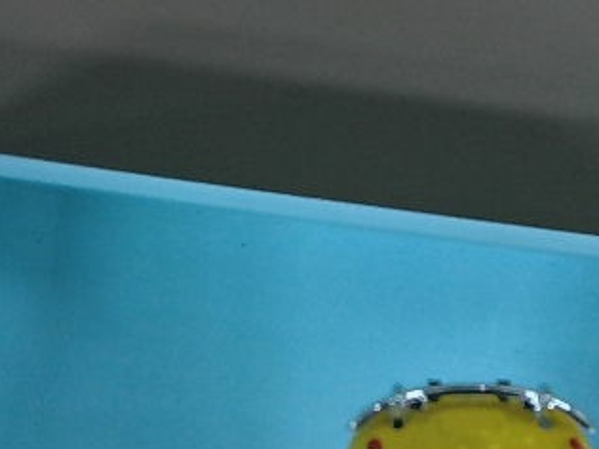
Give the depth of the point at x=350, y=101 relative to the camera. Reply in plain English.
Roughly 28.3 cm.
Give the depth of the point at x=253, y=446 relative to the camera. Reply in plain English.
Roughly 29.0 cm.
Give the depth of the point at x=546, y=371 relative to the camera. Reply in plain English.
Roughly 28.1 cm.
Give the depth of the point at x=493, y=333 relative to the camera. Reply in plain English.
Roughly 28.1 cm.
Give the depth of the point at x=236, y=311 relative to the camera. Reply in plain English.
Roughly 28.8 cm.
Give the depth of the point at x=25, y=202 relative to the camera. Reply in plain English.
Roughly 29.0 cm.
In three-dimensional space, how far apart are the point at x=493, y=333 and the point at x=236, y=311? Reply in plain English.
Looks like 8.3 cm.
